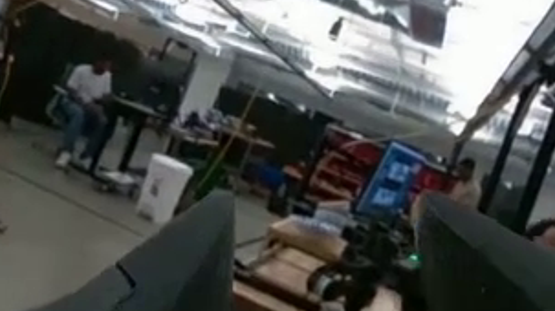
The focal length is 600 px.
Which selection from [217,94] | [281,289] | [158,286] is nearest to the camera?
[158,286]

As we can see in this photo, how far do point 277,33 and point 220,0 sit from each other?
0.639 metres

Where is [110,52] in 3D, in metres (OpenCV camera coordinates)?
(-1.670, -1.041, 5.892)

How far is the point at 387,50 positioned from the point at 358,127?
2.473ft

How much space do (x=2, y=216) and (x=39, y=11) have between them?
101.00 inches

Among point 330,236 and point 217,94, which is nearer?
point 330,236

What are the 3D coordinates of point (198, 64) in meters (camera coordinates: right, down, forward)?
(-0.774, -0.897, 5.804)

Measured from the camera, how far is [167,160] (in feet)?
18.260

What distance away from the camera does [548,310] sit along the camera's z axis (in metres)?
0.065

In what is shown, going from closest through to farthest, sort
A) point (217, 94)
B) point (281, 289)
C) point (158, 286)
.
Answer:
point (158, 286), point (281, 289), point (217, 94)

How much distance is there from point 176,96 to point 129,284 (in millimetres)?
5845

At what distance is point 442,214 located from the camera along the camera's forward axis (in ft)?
0.304

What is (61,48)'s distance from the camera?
590.6 cm

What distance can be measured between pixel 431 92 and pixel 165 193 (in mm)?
2584

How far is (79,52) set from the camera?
589.9cm

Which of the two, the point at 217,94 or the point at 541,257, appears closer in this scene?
the point at 541,257

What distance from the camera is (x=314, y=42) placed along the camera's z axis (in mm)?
5527

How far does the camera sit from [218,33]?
18.769ft

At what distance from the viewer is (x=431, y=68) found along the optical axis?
17.325 feet

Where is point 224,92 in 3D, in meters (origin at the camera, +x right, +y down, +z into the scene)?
(-0.517, -0.622, 5.773)

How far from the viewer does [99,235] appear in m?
4.560

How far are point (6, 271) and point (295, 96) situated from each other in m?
3.073
